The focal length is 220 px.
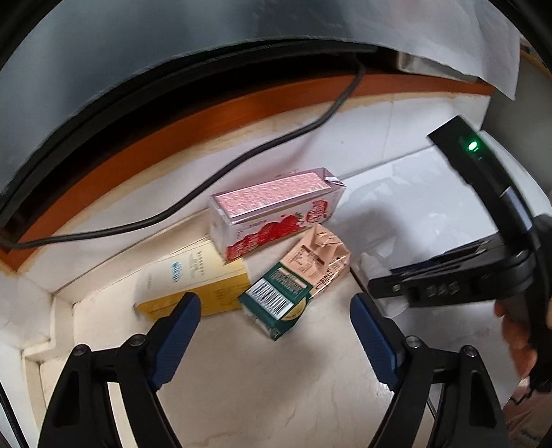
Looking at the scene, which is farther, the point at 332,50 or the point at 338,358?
the point at 338,358

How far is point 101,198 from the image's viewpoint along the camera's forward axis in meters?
0.158

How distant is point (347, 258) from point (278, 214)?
7.5cm

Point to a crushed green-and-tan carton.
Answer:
(297, 283)

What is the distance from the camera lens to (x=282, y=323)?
158mm

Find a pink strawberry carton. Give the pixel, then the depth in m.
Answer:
(274, 218), 0.186 m

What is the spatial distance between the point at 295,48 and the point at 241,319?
24.2 centimetres

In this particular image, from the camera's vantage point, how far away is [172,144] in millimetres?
162

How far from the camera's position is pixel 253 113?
0.174 meters

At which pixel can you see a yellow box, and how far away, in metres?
[198,285], 0.182 metres

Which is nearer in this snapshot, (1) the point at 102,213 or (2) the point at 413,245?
(1) the point at 102,213

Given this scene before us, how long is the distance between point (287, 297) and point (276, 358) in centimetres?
6.5

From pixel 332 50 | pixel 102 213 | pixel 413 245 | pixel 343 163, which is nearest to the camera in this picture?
pixel 332 50

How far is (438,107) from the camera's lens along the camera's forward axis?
0.834 feet

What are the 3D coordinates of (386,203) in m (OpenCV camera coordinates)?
(0.142, -0.028, 0.262)

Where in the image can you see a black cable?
[232, 164]

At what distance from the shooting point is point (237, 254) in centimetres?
18.9

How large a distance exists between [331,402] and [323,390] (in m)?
0.014

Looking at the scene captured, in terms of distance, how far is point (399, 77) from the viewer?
18.9 centimetres

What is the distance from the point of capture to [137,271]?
9.63 inches

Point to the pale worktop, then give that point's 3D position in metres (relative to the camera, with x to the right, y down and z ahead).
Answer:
[259,382], at (-0.014, 0.141, 0.162)

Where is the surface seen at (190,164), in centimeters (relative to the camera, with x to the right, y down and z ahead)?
(-7.6, -5.4, 18.2)
